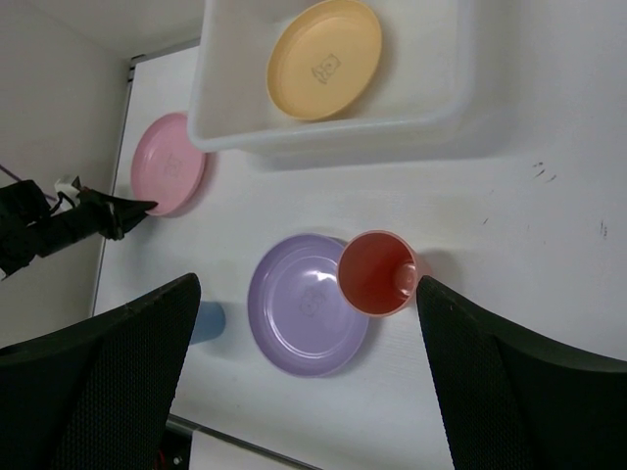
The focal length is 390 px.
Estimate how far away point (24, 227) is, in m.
0.567
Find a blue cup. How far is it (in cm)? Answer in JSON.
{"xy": [210, 325], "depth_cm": 59.5}
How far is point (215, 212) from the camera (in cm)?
67.7
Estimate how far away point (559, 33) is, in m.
0.458
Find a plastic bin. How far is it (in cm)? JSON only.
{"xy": [418, 95], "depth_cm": 52.7}
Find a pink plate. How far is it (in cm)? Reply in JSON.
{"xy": [168, 165], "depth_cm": 74.9}
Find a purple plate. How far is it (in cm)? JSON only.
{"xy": [306, 328], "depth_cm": 55.4}
